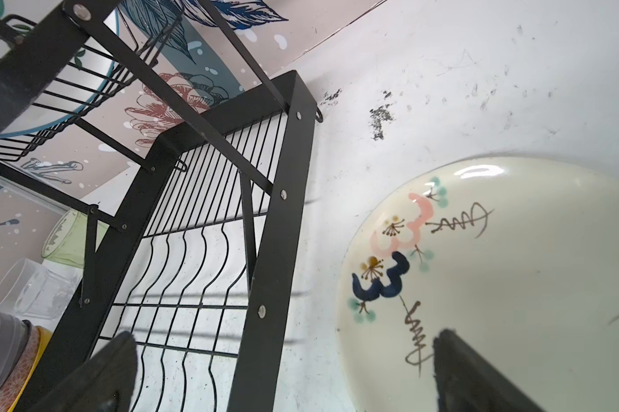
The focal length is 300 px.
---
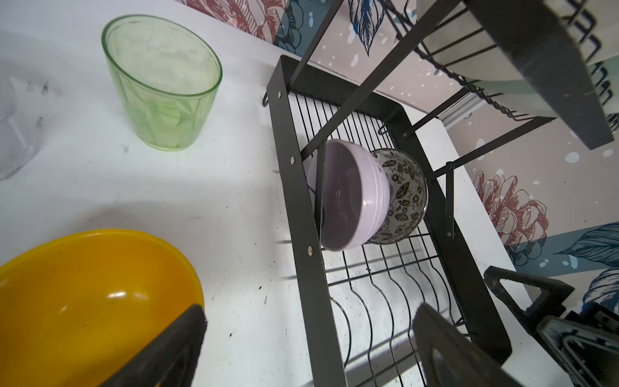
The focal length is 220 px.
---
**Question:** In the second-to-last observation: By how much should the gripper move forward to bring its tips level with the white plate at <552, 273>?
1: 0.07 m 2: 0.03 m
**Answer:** 1

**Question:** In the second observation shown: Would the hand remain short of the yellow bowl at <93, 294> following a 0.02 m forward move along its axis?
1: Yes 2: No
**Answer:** 1

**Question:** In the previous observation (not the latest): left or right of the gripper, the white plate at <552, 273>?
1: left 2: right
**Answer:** 2

